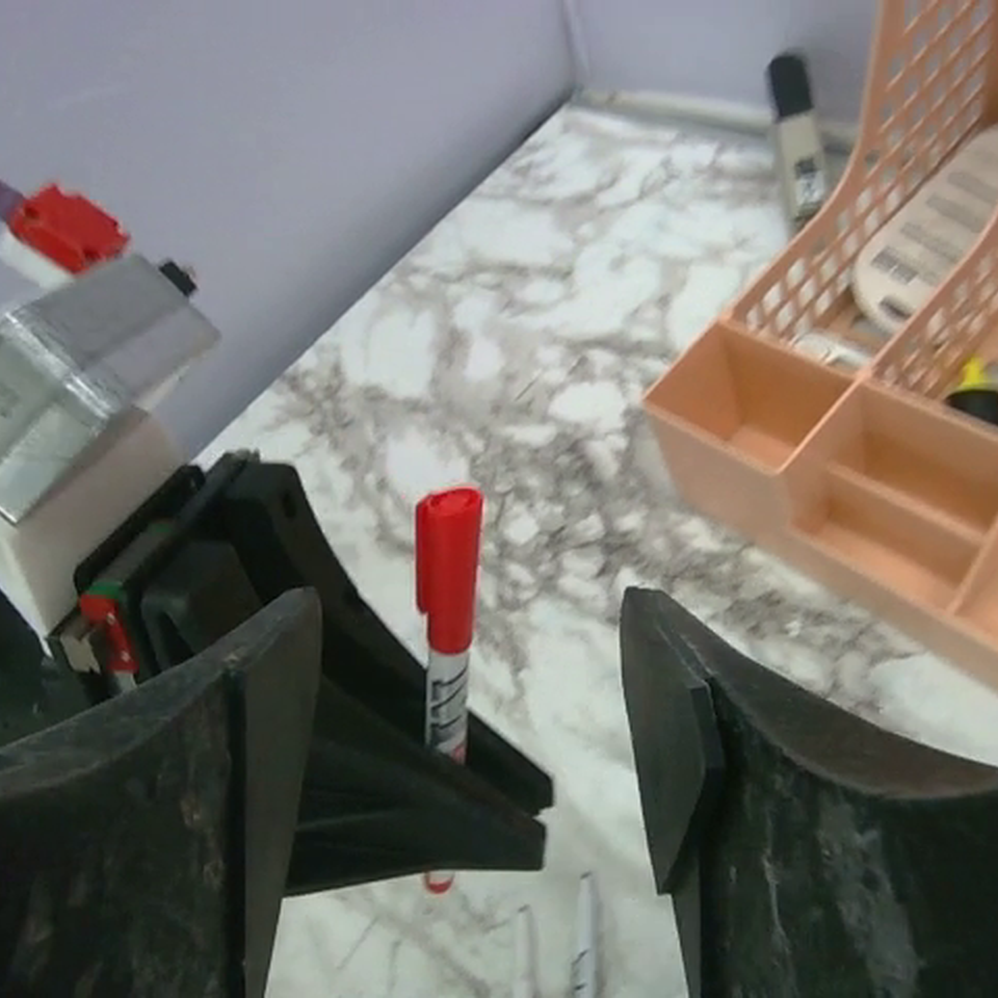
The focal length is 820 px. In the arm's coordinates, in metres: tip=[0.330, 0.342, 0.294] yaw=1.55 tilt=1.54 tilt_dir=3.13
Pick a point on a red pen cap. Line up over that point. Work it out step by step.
Red pen cap: at (448, 529)
Where the gripper would land: (715, 904)
Gap right in the picture ≈ -0.008 m
Gap up in the picture ≈ 0.023 m
Picture right, in the arm's axes = (cos(yaw), sin(yaw)) = (cos(1.55), sin(1.55)) = (0.021, 1.000)
Picture up, in the arm's axes = (-sin(yaw), cos(yaw)) = (-1.000, 0.021)
Move = gap right × picture right + gap up × picture up = -0.008 × (0.021, 1.000) + 0.023 × (-1.000, 0.021) = (-0.023, -0.008) m
Target = tip + move = (0.330, 0.342) + (-0.023, -0.008) = (0.307, 0.334) m
Length of the move = √((-0.023)² + (-0.008)²) = 0.024 m
Lined up before the move (within 0.02 m)? 0.024 ≥ 0.02, so no
